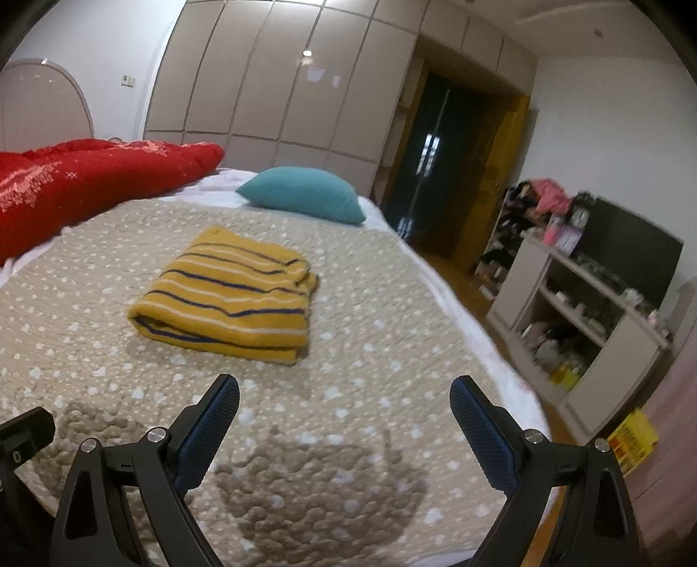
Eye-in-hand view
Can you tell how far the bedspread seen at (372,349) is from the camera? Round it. about 0.4 m
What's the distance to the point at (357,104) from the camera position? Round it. about 1.9 m
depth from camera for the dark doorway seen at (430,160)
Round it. about 3.0 m
